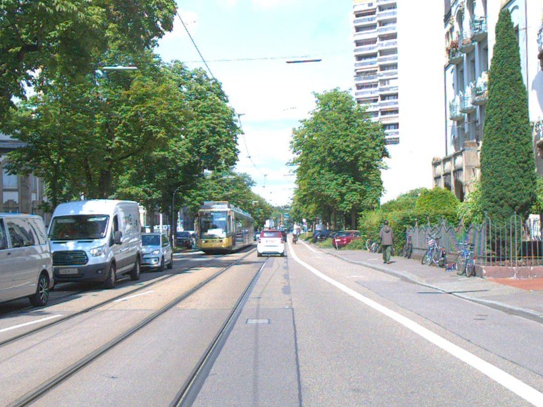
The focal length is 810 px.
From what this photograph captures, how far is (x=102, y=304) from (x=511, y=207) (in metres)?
12.8

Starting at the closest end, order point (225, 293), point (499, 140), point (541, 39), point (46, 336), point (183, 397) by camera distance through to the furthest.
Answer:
point (183, 397), point (46, 336), point (225, 293), point (499, 140), point (541, 39)

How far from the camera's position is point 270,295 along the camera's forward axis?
18.7m

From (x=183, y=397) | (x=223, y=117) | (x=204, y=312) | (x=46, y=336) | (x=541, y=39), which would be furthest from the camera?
(x=223, y=117)

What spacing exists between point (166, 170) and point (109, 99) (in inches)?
1282

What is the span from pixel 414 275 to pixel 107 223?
30.5ft

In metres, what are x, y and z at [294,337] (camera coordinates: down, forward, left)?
(1.82, 11.54, -0.33)

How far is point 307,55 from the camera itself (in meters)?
39.6

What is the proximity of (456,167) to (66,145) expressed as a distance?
21.4m

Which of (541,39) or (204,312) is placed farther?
(541,39)

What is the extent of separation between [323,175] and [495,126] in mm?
48265

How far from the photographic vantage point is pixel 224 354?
9.88m

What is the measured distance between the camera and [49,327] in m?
13.1

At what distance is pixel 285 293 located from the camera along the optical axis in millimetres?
19485

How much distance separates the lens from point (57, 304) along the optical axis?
57.2 feet

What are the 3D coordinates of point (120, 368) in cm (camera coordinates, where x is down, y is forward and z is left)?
(176, 900, 169)

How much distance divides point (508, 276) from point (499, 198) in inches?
107

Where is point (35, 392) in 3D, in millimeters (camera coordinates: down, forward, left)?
(1731, 7684, 2277)

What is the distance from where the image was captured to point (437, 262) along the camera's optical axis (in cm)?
2894

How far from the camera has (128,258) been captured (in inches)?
963

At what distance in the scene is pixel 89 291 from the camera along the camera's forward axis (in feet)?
70.4

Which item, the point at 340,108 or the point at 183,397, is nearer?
the point at 183,397

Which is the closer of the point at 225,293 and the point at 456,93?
the point at 225,293
